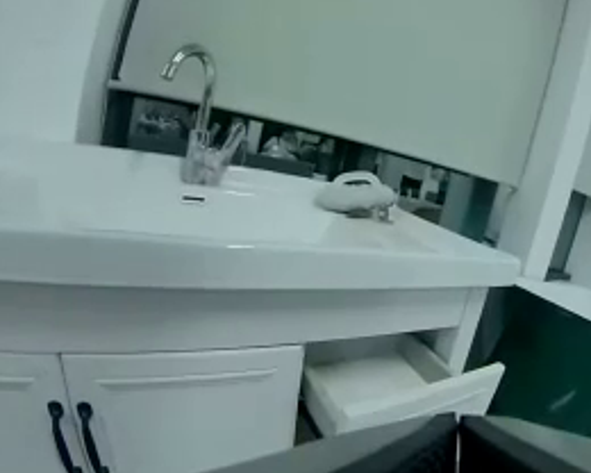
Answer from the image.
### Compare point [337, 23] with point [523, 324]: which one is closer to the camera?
Point [523, 324]

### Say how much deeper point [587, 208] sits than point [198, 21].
Roughly 86.6 centimetres

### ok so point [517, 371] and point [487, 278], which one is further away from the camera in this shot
Point [517, 371]

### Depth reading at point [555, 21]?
Roughly 118.2 centimetres

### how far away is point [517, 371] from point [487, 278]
Roughly 68.6 centimetres

